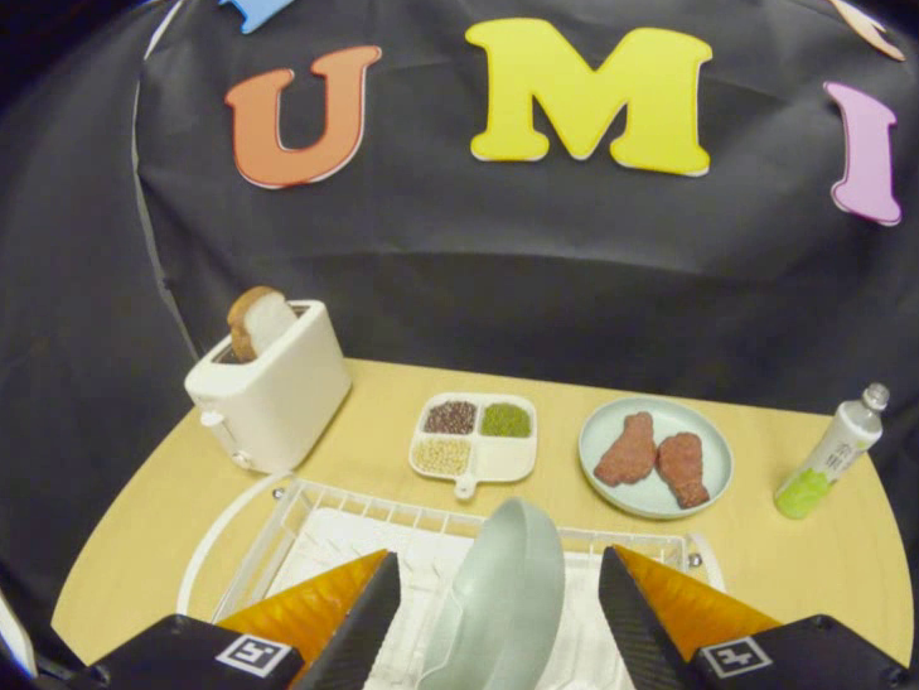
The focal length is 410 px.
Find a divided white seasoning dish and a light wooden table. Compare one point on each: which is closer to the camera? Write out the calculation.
Divided white seasoning dish: at (474, 437), depth ~ 51.7 cm
Light wooden table: at (809, 564), depth ~ 34.5 cm
Depths: 34.5 < 51.7
Closer to the camera: light wooden table
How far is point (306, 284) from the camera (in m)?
0.69
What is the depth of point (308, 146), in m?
0.48
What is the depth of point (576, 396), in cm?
60.4
